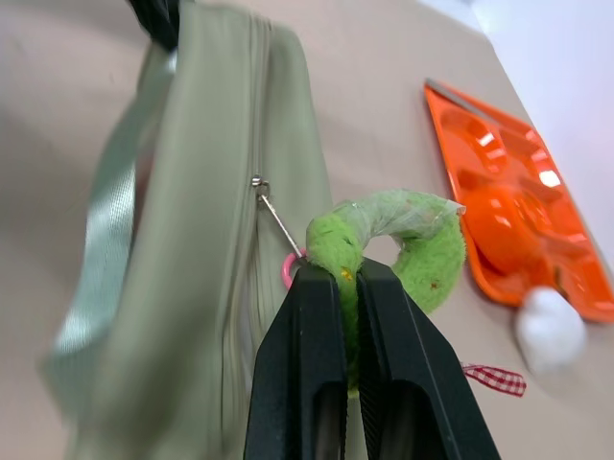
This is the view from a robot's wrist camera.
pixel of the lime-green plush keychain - <403, 240>
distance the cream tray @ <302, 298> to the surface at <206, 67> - No cream tray in this image
